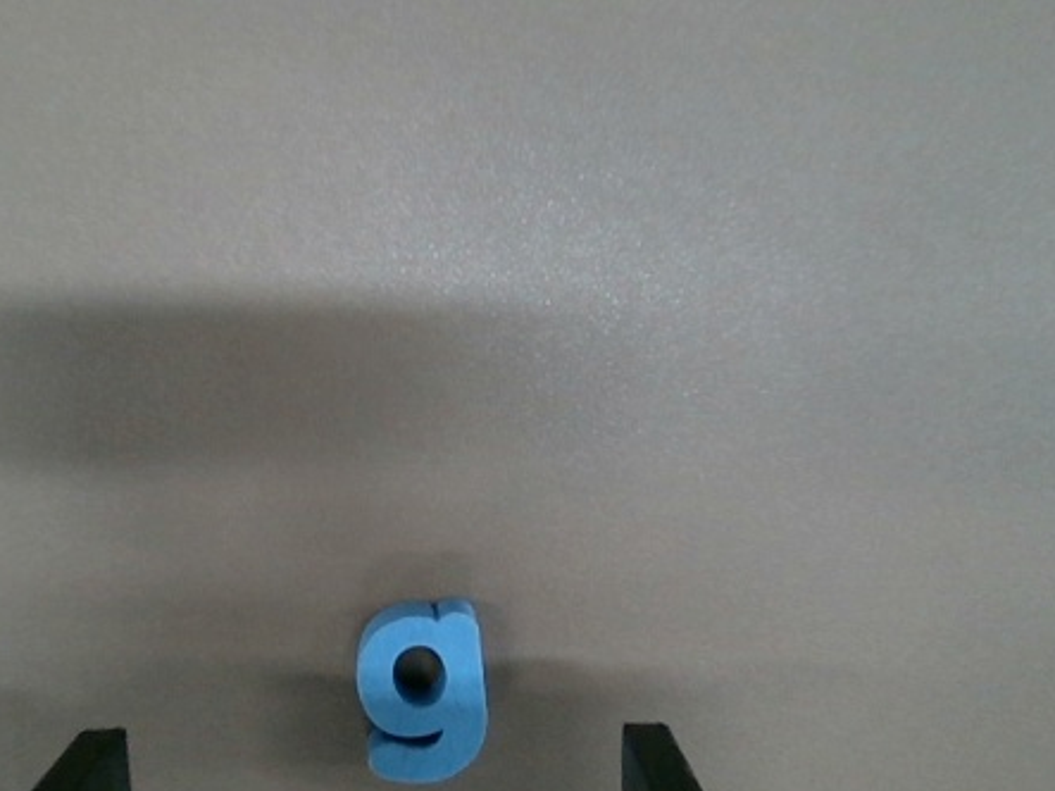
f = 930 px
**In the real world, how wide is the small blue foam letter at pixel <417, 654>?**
Around 2.3 cm across.

